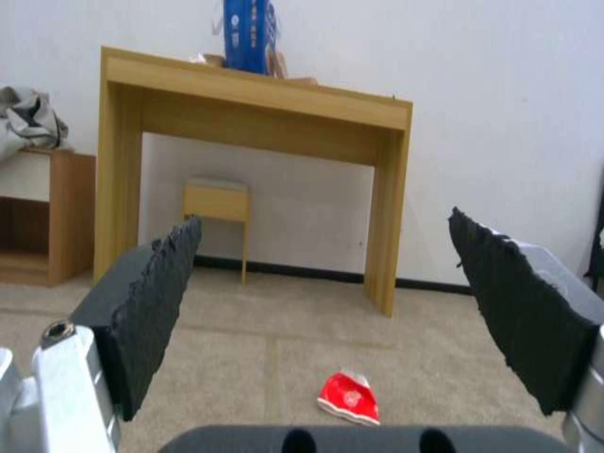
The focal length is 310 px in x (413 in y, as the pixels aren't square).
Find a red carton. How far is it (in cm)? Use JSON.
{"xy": [348, 398], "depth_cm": 81.1}
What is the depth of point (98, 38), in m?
1.69
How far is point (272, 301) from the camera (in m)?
1.46
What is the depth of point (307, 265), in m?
1.90
